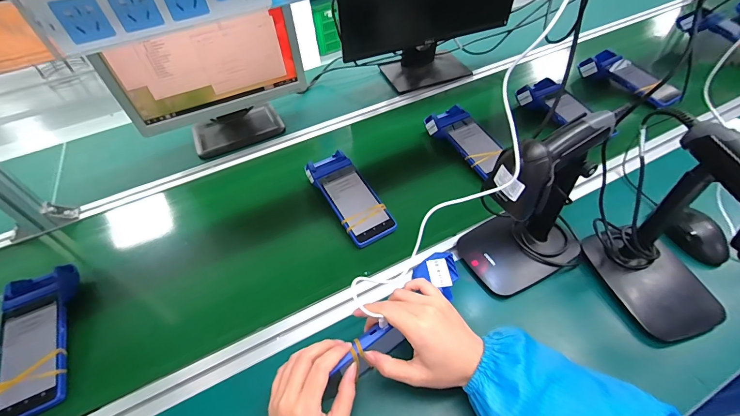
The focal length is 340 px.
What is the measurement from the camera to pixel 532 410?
34.1 cm

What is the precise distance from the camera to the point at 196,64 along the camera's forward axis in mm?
692

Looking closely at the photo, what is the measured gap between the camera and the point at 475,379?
36.7cm

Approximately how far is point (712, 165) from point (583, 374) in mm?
268

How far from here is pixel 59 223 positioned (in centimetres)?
67.3

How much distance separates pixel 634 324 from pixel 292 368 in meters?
0.454

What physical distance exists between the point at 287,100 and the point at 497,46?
0.603 meters

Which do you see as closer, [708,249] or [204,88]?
[708,249]

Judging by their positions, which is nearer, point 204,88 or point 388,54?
point 204,88

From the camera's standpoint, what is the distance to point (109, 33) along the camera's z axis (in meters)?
0.309

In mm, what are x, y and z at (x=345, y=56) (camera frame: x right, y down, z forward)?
(-61, -378, 855)

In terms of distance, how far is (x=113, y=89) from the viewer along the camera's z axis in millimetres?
652

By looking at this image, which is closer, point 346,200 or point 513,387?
point 513,387

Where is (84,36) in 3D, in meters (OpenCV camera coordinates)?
(-0.252, -0.151, 0.302)

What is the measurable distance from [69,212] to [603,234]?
967 millimetres

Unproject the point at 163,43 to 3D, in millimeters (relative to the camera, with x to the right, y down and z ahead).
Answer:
(-387, -309, 643)

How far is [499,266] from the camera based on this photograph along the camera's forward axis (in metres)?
0.524

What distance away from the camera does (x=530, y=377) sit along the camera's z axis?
1.161 ft

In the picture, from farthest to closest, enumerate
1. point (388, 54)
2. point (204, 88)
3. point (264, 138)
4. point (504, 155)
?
1. point (388, 54)
2. point (264, 138)
3. point (204, 88)
4. point (504, 155)

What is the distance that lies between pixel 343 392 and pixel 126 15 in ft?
1.391

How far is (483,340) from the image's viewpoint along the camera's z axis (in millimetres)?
406

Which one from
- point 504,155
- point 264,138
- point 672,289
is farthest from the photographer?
point 264,138

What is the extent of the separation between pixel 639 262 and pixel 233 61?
818mm
